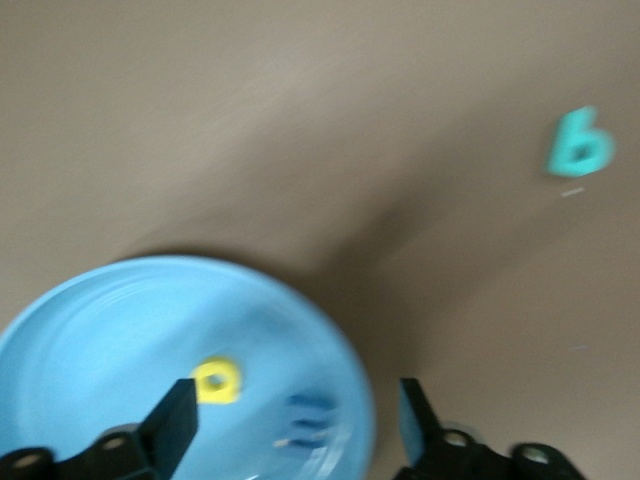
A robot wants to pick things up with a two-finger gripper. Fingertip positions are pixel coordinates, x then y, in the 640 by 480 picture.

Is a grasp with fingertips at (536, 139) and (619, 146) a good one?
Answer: Yes

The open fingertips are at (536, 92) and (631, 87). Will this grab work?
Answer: No

